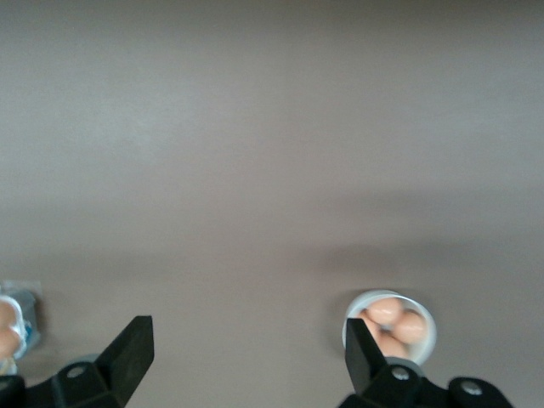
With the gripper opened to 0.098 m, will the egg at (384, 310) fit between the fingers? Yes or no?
Yes

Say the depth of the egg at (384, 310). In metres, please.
Approximately 0.435 m

